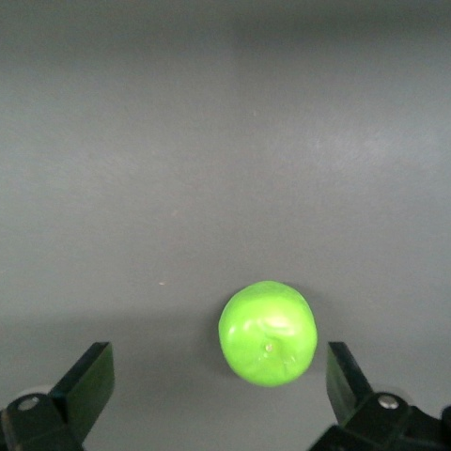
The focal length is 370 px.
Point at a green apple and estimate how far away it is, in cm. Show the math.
Position in the image: (268, 333)
Endpoints: (251, 285), (284, 383)
Apparent span = √((284 - 251)² + (383 - 285)²) = 103 px
Actual span ≈ 7.3 cm
Depth = focal length · actual span / apparent span = 370 · 7.3 / 103 = 26.2 cm
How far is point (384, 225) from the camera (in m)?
0.320
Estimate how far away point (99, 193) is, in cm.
33.2
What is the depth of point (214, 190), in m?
0.327
